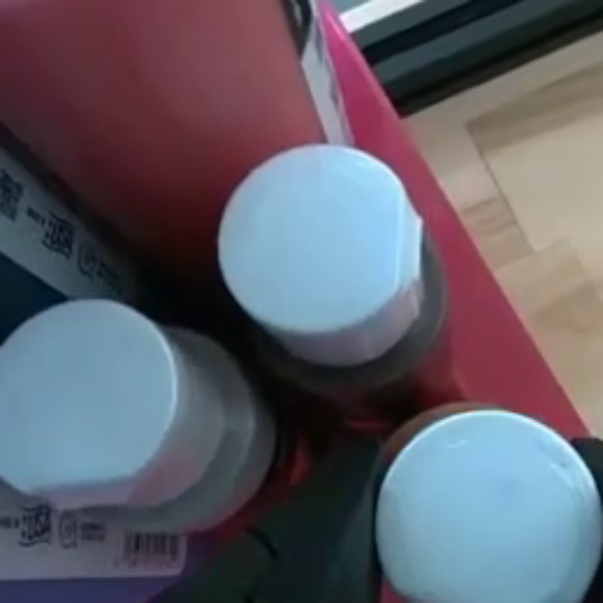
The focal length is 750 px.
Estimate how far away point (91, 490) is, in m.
0.093
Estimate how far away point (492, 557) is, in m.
0.085
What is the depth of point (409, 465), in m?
0.088
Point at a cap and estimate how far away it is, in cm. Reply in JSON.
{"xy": [490, 504], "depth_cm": 8.6}
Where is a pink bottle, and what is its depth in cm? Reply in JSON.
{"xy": [119, 24], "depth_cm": 7.6}
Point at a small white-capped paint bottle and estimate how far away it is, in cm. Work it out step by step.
Position in the image: (126, 418)
Edge pixels: (95, 506), (165, 327)
Size in pixels = sqrt((165 - 95)^2 + (506 - 327)^2) = 192 px
Actual size ≈ 2.4 cm
Distance from the camera = focal length * actual size / size in pixels = 750 * 2.4 / 192 = 9.4 cm
